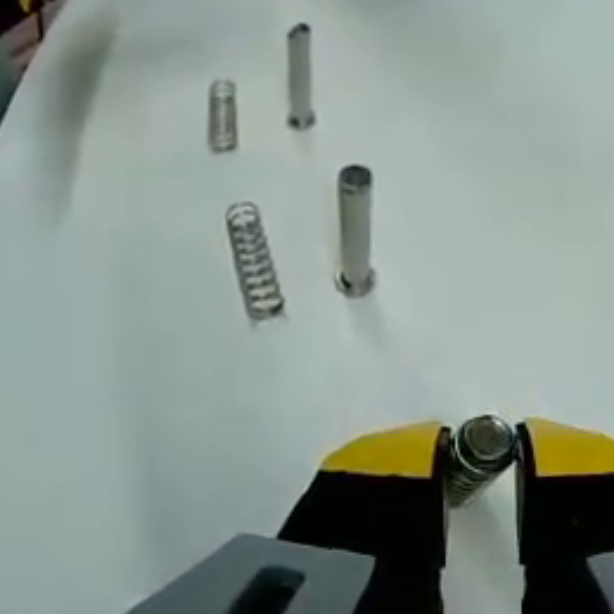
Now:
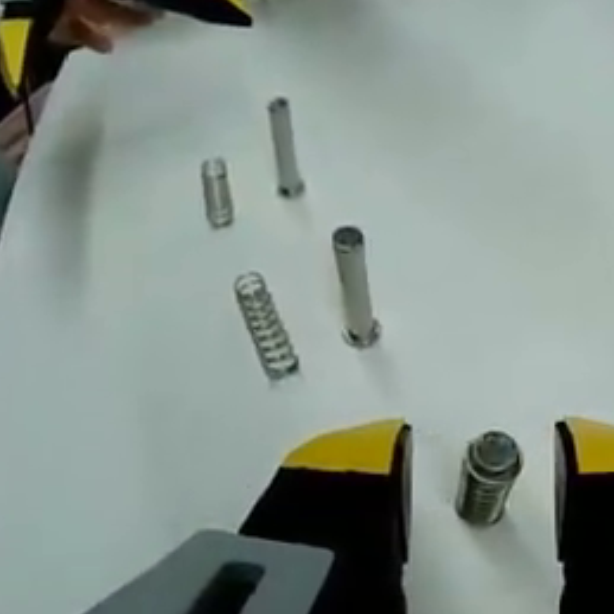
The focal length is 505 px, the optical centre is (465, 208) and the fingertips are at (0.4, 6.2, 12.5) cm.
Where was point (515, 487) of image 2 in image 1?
[499, 478]
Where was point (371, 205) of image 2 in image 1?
[381, 142]
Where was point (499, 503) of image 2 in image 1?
[477, 491]
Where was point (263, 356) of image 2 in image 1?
[248, 293]
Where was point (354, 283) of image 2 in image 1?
[355, 226]
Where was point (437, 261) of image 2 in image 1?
[445, 214]
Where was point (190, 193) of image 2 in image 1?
[195, 113]
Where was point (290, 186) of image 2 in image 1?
[300, 116]
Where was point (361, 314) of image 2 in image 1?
[358, 259]
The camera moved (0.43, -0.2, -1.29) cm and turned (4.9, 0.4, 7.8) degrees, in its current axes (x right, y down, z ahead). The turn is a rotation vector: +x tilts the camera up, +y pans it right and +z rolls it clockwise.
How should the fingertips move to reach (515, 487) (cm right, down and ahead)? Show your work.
Same point in image 1: (499, 478)
Lens distortion: too large to triangulate
Estimated depth ≈ 16.2 cm
Right of the camera ≈ 1.8 cm
Down from the camera ≈ 10.1 cm
Offset = (right, down, depth) - fingertips = (1.8, 10.1, 16.2) - (0.4, 6.2, 12.5) = (1.4, 3.9, 3.7) cm
If I closed now, would that point be between the fingertips? no
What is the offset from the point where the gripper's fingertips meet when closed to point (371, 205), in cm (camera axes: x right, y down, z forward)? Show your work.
Same point in image 1: (381, 142)
Lens distortion: small
Corrected for the turn = (381, 142) rotated by (-4.9, -0.4, -7.8) degrees = (373, 198)
Shift in y = 198 - 205 = -7 px, too small to triangulate
Estimated depth ≈ 28.1 cm
Right of the camera = (x - centre x) · depth / focal length = (371 - 465) · 28.1 / 505 = -5.2 cm
Down from the camera = (y - centre y) · depth / focal length = (205 - 208) · 28.1 / 505 = -0.2 cm
Offset = (right, down, depth) - fingertips = (-5.2, -0.2, 28.1) - (0.4, 6.2, 12.5) = (-5.6, -6.4, 15.6) cm
If I closed now, would that point be between the fingertips? no
